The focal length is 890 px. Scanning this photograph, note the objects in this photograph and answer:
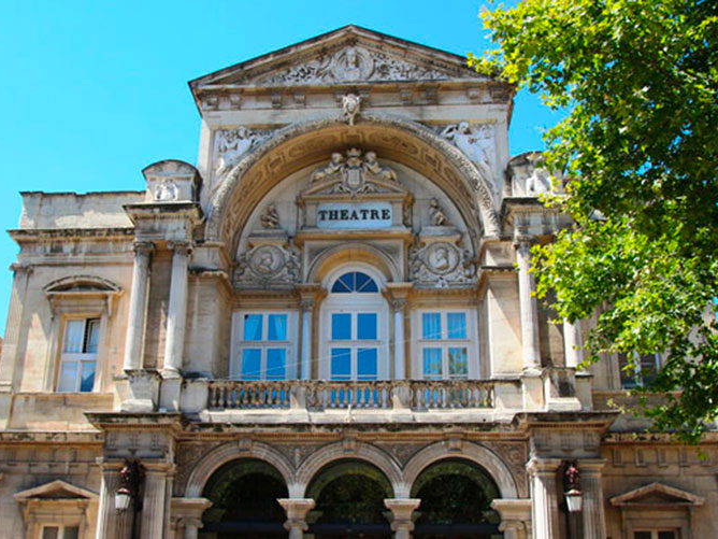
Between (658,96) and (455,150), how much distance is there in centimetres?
936

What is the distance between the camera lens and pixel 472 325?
22.9 m

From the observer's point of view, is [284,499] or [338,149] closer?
[284,499]

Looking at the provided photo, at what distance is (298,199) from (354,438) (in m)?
7.31

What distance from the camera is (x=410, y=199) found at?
23922 mm

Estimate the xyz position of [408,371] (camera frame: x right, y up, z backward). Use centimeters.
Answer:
(125, -256, -2245)

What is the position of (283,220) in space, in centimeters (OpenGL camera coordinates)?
(-205, 134, -2412)

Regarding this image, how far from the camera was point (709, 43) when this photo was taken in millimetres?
13447

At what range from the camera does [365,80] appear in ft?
77.6

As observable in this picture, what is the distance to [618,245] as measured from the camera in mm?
15875

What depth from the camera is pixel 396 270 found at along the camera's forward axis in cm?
2308

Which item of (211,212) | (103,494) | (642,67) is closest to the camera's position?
(642,67)

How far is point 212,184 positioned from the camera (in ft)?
74.8

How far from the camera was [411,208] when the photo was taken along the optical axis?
78.9ft

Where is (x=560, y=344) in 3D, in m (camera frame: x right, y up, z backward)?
(4.59, -1.71, -20.48)

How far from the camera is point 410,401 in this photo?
65.7ft

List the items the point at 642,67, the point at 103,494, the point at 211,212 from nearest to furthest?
1. the point at 642,67
2. the point at 103,494
3. the point at 211,212

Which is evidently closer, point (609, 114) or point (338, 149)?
point (609, 114)

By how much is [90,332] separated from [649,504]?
13.8m

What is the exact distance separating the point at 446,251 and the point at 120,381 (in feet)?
29.2

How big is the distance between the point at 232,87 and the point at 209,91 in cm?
65

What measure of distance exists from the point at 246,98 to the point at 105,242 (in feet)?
17.4

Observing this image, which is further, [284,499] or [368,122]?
[368,122]
